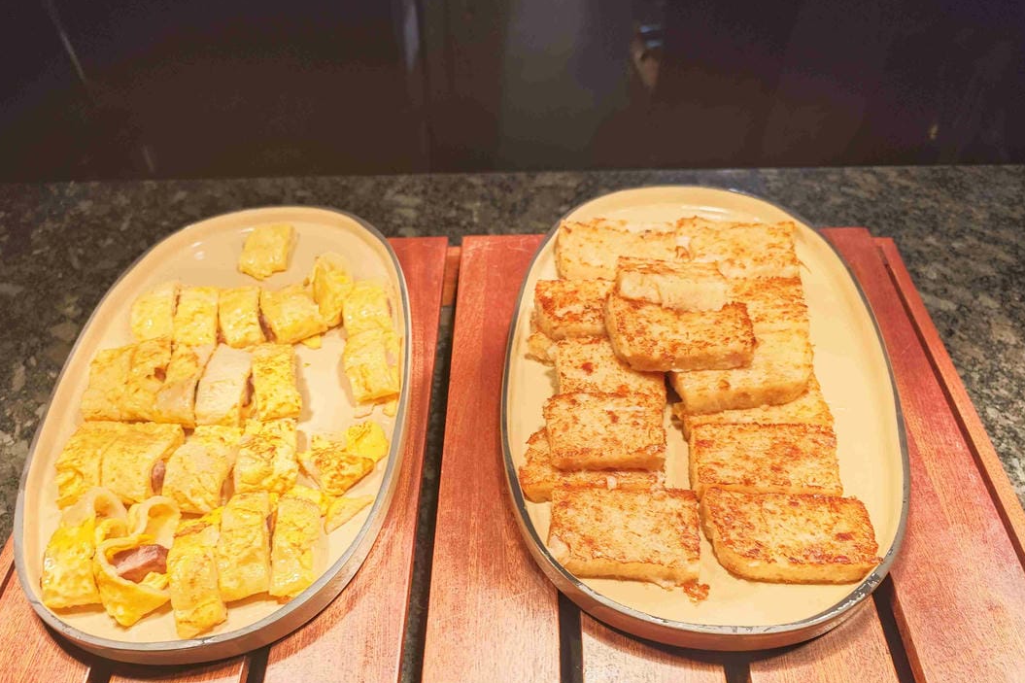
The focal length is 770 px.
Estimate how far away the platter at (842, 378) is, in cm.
47.6
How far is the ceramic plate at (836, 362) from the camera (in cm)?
47.6
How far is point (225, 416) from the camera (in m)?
0.481
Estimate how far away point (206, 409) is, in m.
0.481
